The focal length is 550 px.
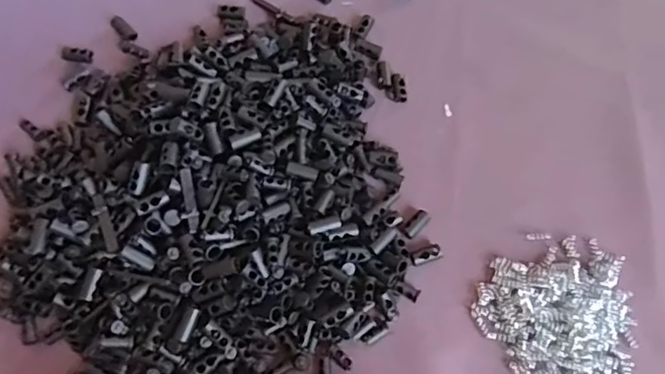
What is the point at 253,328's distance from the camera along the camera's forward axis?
0.306 m

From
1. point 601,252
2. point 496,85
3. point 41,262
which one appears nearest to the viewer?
point 41,262

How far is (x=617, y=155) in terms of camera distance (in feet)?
1.169

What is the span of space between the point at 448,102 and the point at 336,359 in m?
0.180

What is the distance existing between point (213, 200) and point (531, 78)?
0.735ft

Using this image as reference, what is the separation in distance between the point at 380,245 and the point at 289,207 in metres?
0.057

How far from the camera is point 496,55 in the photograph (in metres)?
0.376

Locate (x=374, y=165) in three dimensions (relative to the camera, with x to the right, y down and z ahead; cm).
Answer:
(2.6, -1.3, 33.8)

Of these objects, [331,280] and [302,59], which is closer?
[331,280]

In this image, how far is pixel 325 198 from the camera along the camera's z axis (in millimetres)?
315

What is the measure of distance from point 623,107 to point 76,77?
0.361 meters

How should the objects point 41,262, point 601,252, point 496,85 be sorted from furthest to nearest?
point 496,85, point 601,252, point 41,262

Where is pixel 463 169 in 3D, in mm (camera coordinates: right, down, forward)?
(83, -11, 350)

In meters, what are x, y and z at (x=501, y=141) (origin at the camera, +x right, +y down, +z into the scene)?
(0.109, -0.030, 0.356)

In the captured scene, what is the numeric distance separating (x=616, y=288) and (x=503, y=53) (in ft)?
0.550

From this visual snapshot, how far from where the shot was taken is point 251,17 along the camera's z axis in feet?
1.252

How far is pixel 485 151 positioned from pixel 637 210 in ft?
0.335

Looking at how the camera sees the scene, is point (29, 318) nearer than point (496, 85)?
Yes

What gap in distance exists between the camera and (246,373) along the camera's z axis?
0.981ft

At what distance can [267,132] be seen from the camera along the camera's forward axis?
320 millimetres

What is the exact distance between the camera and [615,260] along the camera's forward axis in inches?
13.08

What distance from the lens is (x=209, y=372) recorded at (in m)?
0.293
